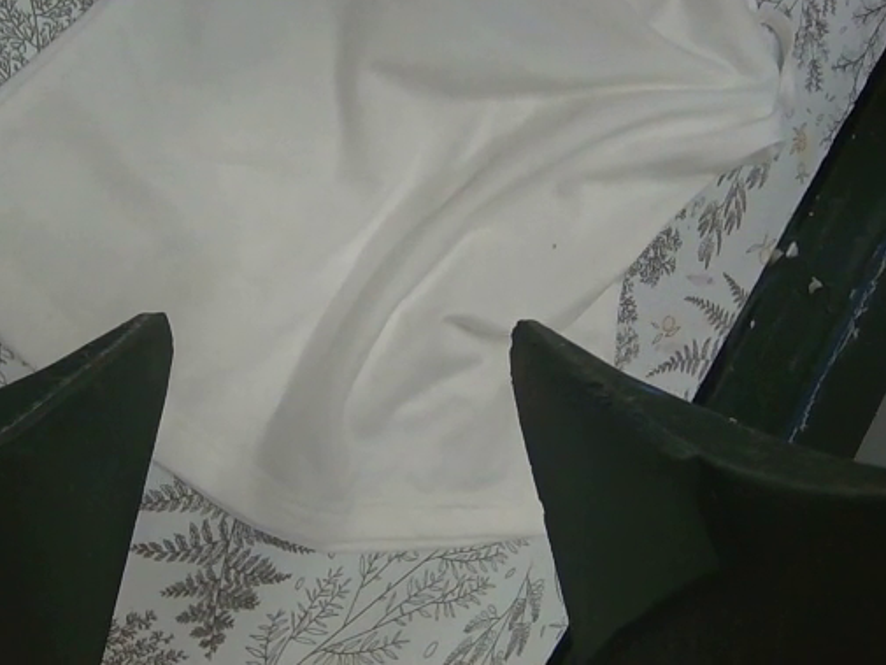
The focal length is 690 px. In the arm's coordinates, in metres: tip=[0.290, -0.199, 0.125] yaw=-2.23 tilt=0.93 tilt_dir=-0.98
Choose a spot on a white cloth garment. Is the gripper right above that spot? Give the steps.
White cloth garment: at (399, 102)
Spot straight below the gripper: (228, 296)
Offset right in the image ≈ 0.064 m
Offset up in the image ≈ 0.072 m
Image right, in the arm's axes = (cos(yaw), sin(yaw)) = (cos(-2.23), sin(-2.23)) = (-0.612, -0.790)
Image up, in the arm's axes = (-sin(yaw), cos(yaw)) = (0.790, -0.612)
Move = offset right × image right + offset up × image up = 0.064 × (-0.612, -0.790) + 0.072 × (0.790, -0.612) = (0.018, -0.095) m
Target = tip + move = (0.290, -0.199) + (0.018, -0.095) = (0.308, -0.294) m
Length of the move = √(0.018² + (-0.095)²) = 0.097 m
Lined up (within 0.02 m)? 0.097 ≥ 0.02, so no
